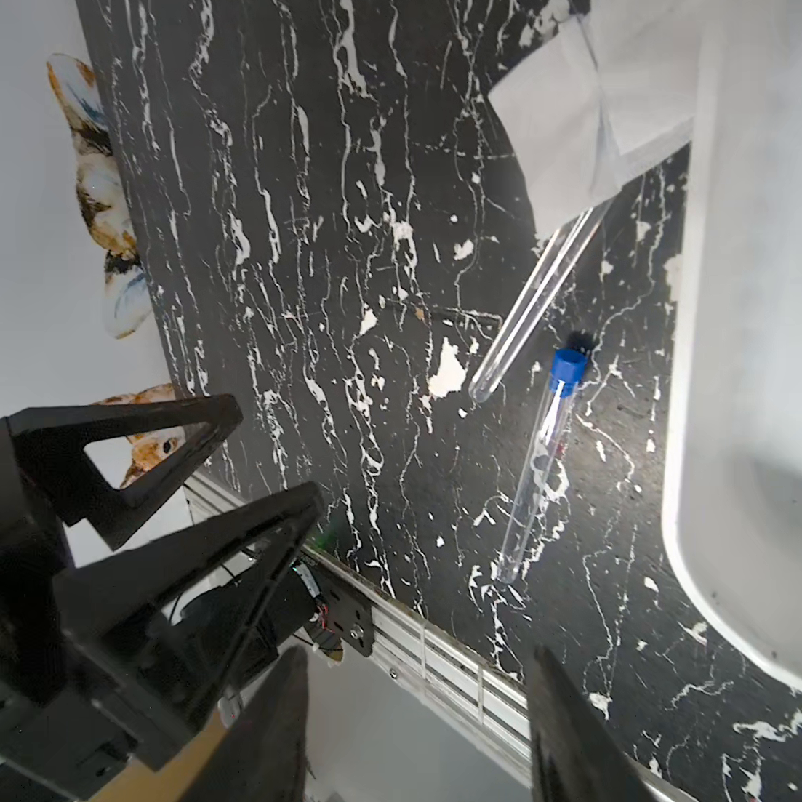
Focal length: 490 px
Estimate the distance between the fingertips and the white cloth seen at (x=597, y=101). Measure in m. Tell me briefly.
Looks like 0.215 m.

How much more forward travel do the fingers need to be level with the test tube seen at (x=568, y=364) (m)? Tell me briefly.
0.163 m in the pointing direction.

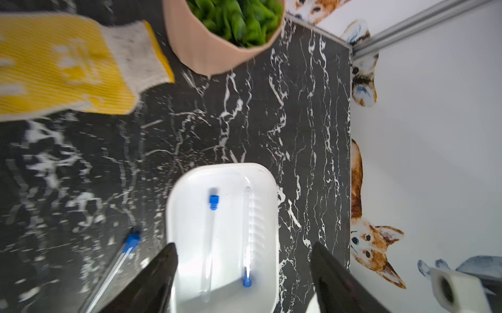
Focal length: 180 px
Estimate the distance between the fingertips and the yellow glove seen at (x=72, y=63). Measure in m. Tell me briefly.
Looks like 0.267 m.

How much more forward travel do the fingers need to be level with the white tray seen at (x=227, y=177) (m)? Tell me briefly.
0.192 m in the pointing direction.

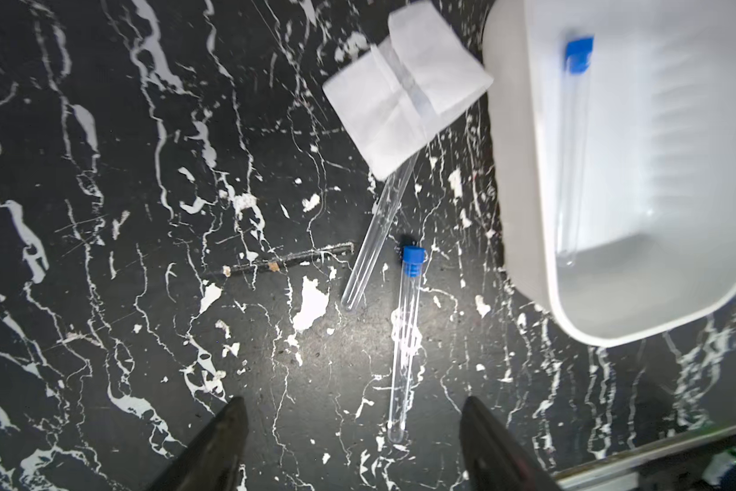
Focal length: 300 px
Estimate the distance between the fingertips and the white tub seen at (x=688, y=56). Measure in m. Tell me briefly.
Looks like 0.323 m.

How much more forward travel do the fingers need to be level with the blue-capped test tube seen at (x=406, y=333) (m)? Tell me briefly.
0.128 m in the pointing direction.

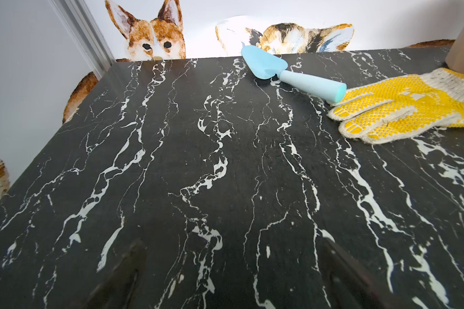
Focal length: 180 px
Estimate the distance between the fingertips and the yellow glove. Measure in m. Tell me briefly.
Looks like 0.277 m.

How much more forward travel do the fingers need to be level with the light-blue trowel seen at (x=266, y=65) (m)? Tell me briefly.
0.276 m in the pointing direction.

